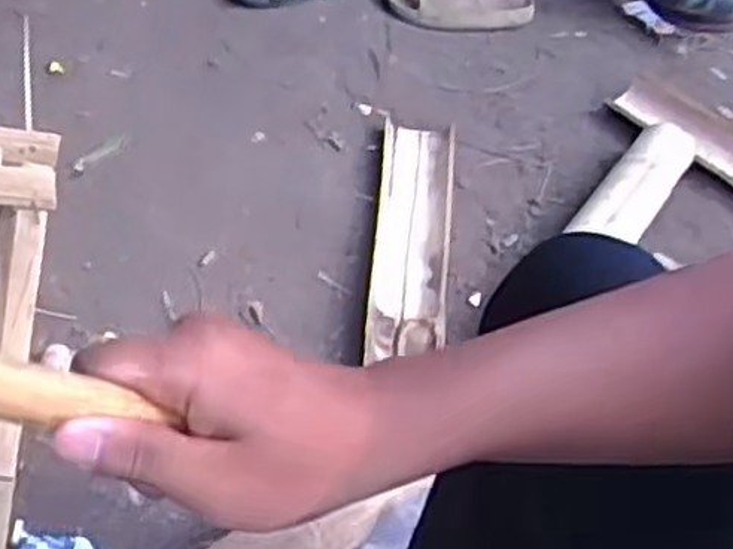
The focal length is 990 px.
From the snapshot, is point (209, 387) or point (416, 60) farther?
point (416, 60)

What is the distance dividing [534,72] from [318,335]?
0.679m

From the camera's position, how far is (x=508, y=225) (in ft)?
4.588

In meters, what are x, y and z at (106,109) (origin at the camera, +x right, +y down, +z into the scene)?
(-0.395, -0.251, 1.478)

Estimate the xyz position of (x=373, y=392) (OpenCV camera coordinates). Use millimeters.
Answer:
(2, 45, 383)

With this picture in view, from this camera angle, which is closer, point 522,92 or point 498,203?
point 498,203

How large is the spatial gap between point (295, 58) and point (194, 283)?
0.513m

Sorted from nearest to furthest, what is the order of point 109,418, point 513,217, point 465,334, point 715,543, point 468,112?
point 109,418 < point 715,543 < point 465,334 < point 513,217 < point 468,112

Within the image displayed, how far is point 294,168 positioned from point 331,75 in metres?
0.238

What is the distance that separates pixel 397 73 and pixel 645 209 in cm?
46.0

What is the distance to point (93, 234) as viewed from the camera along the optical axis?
51.92 inches

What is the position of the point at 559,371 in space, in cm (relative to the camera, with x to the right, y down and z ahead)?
(7.8, 3.9, 41.2)

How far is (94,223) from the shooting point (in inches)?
52.34

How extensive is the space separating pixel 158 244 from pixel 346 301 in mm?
275

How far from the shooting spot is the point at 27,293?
2.554ft

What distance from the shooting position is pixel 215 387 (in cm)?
34.2

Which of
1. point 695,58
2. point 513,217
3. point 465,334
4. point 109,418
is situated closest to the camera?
point 109,418

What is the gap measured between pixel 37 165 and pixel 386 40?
3.218ft

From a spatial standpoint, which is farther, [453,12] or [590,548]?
[453,12]

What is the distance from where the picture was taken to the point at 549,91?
1615 mm

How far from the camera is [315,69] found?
1.600 meters

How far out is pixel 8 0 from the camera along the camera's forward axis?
5.251 ft

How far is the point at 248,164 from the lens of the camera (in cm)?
143.5
